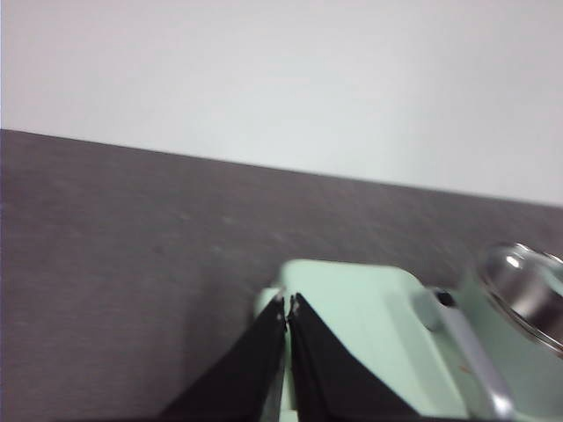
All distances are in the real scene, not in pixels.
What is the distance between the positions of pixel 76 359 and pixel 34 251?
6.37 inches

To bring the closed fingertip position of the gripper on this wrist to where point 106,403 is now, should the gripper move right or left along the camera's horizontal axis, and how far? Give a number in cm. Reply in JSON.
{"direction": "left", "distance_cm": 16.1}

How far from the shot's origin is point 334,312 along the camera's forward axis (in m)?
0.384

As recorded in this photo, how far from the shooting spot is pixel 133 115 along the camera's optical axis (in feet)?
2.280

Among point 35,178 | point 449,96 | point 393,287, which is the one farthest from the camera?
point 449,96

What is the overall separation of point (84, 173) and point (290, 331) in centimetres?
60.7

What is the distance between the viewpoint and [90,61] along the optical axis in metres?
0.637

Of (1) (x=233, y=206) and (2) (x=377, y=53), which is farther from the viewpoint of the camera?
(2) (x=377, y=53)

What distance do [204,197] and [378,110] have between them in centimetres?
36.9

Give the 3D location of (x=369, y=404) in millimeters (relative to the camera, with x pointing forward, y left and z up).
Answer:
(69, -14, -33)

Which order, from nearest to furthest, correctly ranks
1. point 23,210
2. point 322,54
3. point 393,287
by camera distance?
point 393,287, point 23,210, point 322,54

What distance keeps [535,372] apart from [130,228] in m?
0.485

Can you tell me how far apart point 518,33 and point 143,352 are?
2.571 feet

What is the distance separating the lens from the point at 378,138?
31.28 inches

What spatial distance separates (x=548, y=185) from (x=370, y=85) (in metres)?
0.525

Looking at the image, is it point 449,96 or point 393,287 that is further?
point 449,96

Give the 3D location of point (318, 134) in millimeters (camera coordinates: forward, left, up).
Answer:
(769, -59, 149)

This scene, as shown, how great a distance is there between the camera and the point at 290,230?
624mm

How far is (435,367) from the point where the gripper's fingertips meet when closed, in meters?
0.289

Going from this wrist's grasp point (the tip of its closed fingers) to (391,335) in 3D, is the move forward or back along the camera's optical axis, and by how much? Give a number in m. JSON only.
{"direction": "forward", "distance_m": 0.253}

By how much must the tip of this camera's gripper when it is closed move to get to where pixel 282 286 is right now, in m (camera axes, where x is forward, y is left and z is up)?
(0.282, 0.007, -0.046)

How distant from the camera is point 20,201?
53.4 cm

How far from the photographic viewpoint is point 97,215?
1.792 ft

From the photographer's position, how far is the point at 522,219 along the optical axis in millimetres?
844

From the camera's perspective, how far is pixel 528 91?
78.4cm

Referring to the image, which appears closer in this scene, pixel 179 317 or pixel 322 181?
pixel 179 317

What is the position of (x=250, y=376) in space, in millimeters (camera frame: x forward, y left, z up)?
(77, 7, -32)
